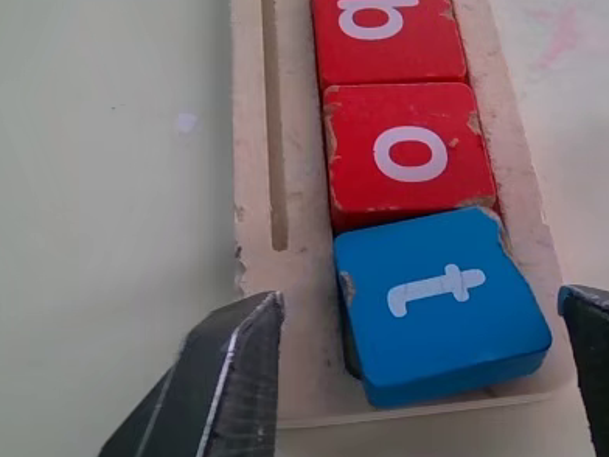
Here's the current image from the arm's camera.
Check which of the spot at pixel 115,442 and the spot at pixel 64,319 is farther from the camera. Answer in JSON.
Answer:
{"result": "spot at pixel 64,319"}
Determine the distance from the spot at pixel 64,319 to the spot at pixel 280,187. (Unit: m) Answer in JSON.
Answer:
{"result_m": 0.049}
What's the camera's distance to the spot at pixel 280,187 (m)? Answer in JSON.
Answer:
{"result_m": 0.125}
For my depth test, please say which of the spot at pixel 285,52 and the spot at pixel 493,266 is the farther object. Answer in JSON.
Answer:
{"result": "spot at pixel 285,52"}
